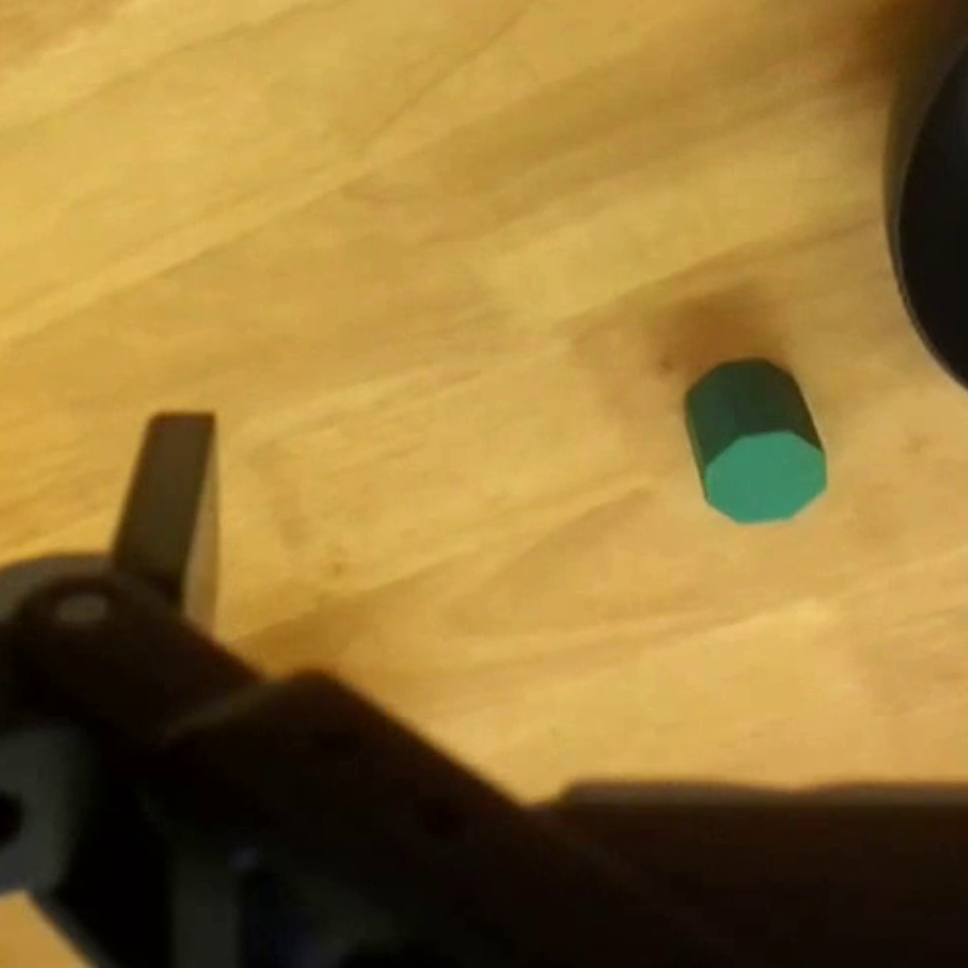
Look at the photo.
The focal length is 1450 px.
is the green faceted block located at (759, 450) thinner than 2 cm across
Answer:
No.
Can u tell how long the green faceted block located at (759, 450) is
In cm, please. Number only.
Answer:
5.1
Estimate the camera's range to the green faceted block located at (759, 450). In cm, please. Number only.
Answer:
44.9
